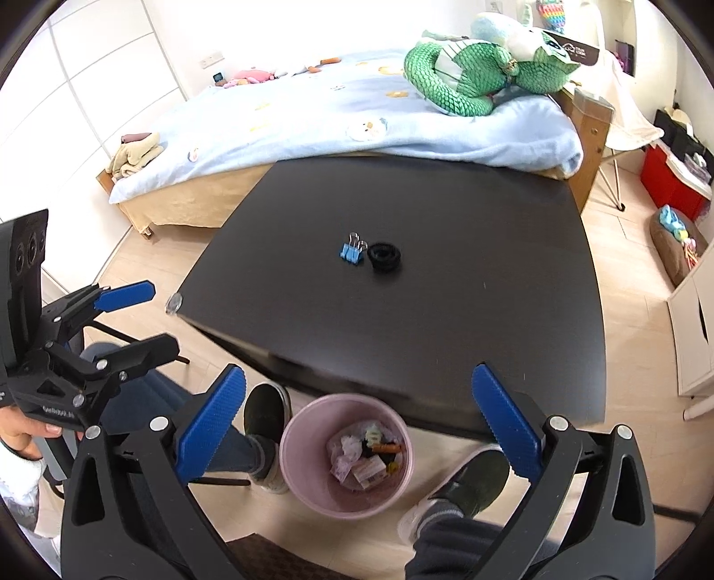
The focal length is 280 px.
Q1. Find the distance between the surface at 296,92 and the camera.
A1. 87.0 centimeters from the camera.

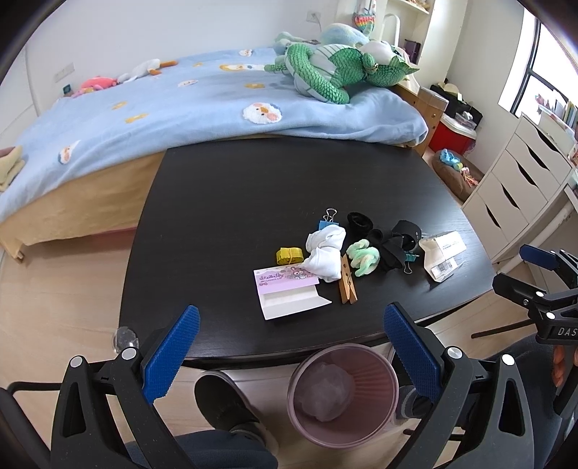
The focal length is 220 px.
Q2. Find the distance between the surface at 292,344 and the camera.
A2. 20.8 centimeters from the camera.

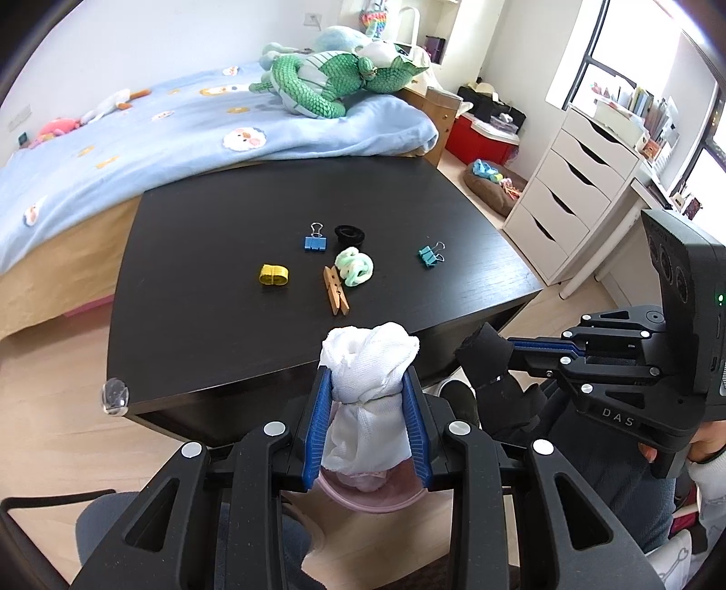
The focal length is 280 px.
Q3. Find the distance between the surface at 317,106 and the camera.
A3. 46.1 centimeters from the camera.

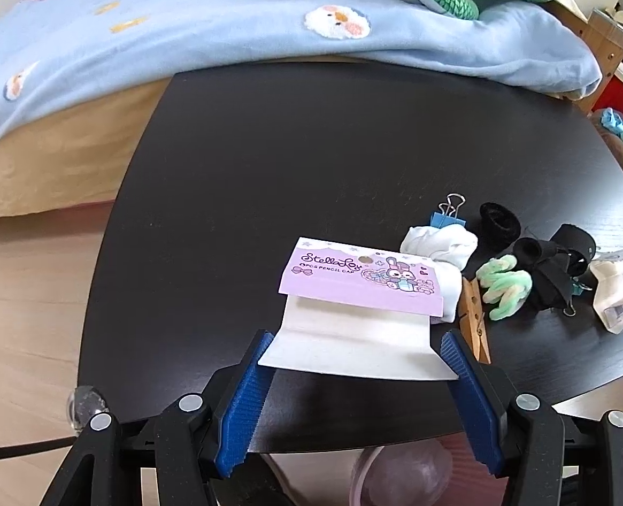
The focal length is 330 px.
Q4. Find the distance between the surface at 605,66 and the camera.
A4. 29.4 centimeters from the camera.

